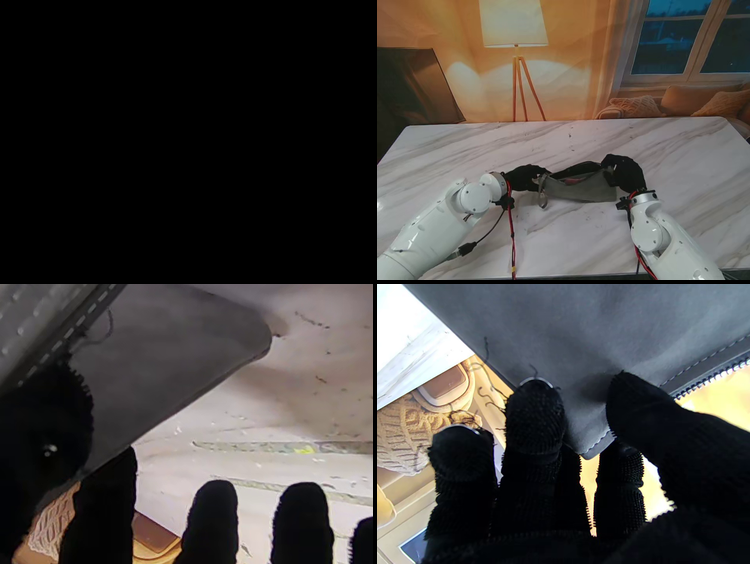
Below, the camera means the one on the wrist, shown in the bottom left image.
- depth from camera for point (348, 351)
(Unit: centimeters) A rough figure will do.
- 16 centimeters, roughly.
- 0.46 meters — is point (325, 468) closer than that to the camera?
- yes
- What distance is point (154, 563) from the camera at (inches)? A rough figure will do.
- About 24 inches from the camera.
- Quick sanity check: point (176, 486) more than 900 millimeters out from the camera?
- no
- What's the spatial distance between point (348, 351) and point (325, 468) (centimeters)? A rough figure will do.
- Around 9 centimeters.
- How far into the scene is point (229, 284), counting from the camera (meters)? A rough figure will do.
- Maybe 0.17 meters.
